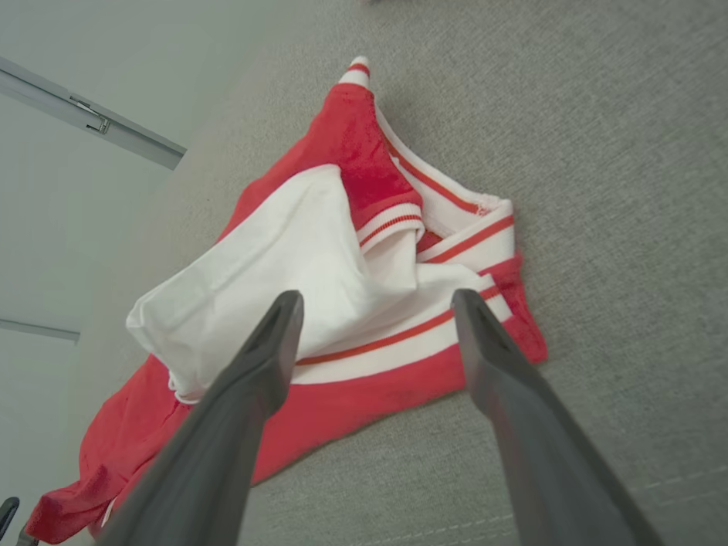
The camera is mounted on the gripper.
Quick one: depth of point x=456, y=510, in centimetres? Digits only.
15.6
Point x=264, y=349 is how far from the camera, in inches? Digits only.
3.3
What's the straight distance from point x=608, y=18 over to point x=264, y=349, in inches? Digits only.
6.2
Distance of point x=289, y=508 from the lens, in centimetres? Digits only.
21.7
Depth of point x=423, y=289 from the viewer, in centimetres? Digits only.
14.4
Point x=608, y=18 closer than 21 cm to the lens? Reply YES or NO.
YES
